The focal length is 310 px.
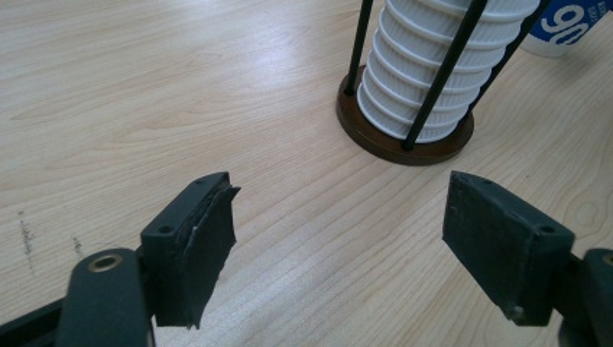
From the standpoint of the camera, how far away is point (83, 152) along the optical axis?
0.203 m

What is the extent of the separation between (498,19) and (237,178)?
0.544ft

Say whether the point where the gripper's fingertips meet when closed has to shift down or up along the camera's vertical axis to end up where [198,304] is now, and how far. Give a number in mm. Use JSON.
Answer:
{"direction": "down", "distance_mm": 23}

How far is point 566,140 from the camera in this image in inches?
10.09

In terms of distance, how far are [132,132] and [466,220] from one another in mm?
214

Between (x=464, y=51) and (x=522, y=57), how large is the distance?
0.225 meters

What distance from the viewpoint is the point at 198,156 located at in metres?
0.210

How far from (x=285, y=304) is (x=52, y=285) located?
0.117 metres

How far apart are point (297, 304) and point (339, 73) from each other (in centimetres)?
19.8

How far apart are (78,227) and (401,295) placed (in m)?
0.182

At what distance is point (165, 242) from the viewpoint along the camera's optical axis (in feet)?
0.213

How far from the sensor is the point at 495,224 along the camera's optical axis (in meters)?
0.078

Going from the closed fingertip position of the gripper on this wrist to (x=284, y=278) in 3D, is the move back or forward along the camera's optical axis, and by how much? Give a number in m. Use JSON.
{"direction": "forward", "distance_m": 0.055}

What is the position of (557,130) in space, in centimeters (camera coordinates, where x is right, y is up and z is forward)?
(21.1, 3.6, 26.2)

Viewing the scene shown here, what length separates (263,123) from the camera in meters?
0.233

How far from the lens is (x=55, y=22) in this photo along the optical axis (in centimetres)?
28.3

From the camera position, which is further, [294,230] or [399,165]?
[399,165]

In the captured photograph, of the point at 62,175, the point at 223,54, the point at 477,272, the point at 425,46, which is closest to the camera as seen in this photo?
the point at 477,272

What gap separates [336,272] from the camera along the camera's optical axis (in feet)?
0.570

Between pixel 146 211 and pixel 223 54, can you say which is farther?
pixel 223 54

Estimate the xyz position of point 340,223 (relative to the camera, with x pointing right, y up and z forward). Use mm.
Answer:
(20, -30, 191)

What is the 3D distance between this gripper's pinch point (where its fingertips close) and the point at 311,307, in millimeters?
79

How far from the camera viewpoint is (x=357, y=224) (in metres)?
0.192

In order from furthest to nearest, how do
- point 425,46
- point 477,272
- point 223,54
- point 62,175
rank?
1. point 223,54
2. point 62,175
3. point 425,46
4. point 477,272

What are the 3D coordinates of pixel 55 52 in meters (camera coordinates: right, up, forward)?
(-0.209, 0.101, 0.259)

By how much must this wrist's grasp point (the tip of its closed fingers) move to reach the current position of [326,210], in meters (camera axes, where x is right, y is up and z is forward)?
(0.002, -0.015, 0.082)
